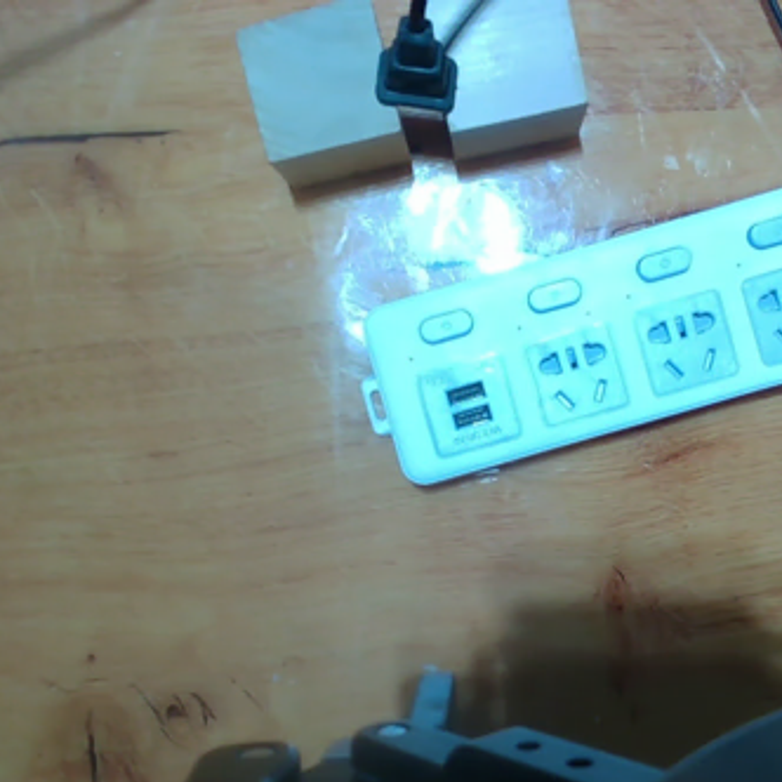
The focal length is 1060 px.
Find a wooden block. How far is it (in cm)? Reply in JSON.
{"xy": [330, 133], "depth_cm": 37.3}
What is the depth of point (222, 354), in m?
0.426
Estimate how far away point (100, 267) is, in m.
0.426
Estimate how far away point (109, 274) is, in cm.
42.6
